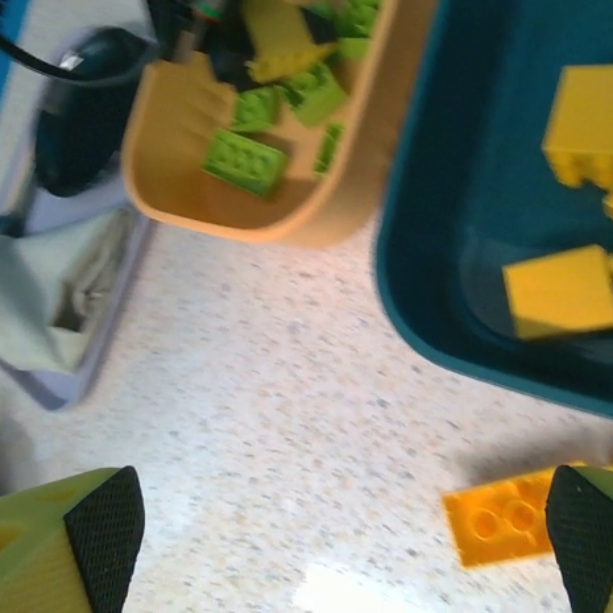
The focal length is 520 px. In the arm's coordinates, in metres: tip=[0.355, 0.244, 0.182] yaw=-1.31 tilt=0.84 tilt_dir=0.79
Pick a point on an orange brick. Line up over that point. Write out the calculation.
Orange brick: pixel (520, 514)
Spot straight below the gripper: (525, 453)
Error right in the image: about -0.001 m
Error up in the image: about -0.024 m
Image right, in the arm's axes = (cos(yaw), sin(yaw)) = (cos(-1.31), sin(-1.31)) = (0.258, -0.966)
Image up, in the arm's axes = (-sin(yaw), cos(yaw)) = (0.966, 0.258)
Move = error right * image right + error up * image up = -0.001 * (0.258, -0.966) + (-0.024) * (0.966, 0.258) = (-0.023, -0.005) m
Goal = tip + move = (0.355, 0.244) + (-0.023, -0.005) = (0.332, 0.239) m
Distance to move = sqrt((-0.023)^2 + (-0.005)^2) = 0.024 m
Lined up to begin with (within 0.02 m)? 0.024 >= 0.02, so no
